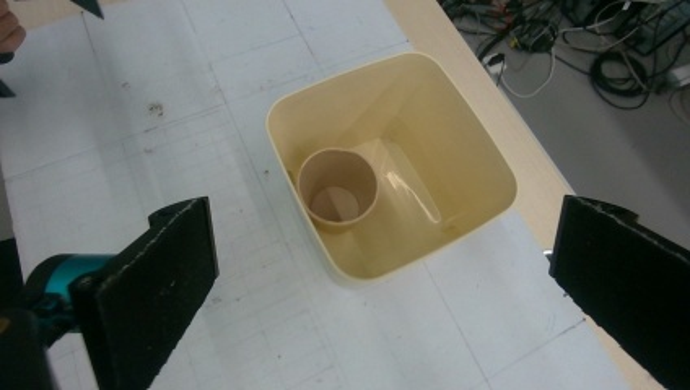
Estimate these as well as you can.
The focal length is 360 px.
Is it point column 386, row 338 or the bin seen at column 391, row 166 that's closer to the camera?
The nearer one is point column 386, row 338.
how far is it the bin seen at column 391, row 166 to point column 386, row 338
My estimate is 188 mm.
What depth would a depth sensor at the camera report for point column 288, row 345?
It's 343 mm away.
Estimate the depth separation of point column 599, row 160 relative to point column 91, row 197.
Close to 871 mm.
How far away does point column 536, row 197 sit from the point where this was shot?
About 430 mm from the camera.
